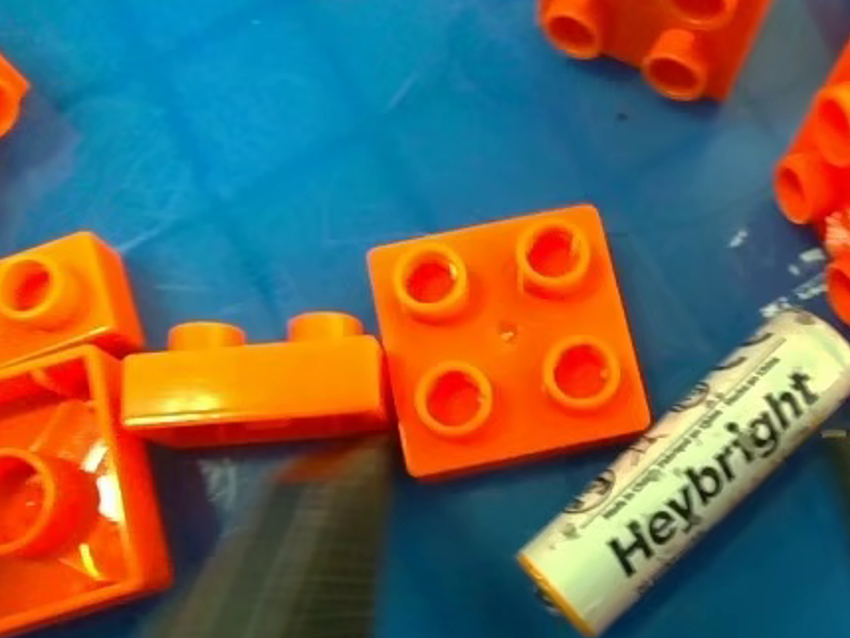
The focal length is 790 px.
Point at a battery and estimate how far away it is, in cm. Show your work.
Location: (724, 438)
Edges: (551, 602), (835, 331)
Span in pixels = √((835 − 551)² + (602 − 331)²) = 393 px
Actual span ≈ 5.0 cm
Depth = focal length × actual span / span in pixels = 790 × 5.0 / 393 = 10.1 cm
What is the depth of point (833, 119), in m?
0.096
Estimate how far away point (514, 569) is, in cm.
10.4
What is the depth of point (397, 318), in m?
0.102
